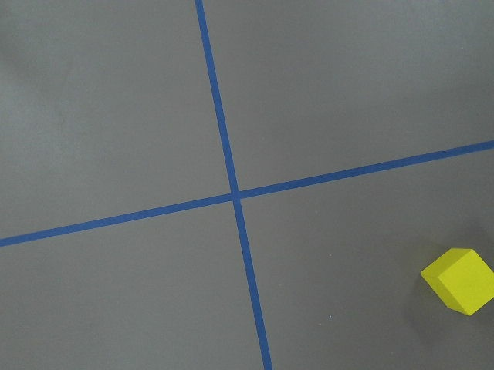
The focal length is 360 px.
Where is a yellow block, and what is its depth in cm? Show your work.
Position in the image: (457, 280)
Opposite edges: (441, 255), (483, 305)
Apparent span = √((483 − 441)² + (305 − 255)²) = 65 px
Actual span ≈ 6.8 cm
Depth = focal length × actual span ÷ apparent span = 360 × 6.8 ÷ 65 = 37.7 cm
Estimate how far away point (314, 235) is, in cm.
44.4
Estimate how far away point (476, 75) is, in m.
0.456
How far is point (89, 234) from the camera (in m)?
0.460
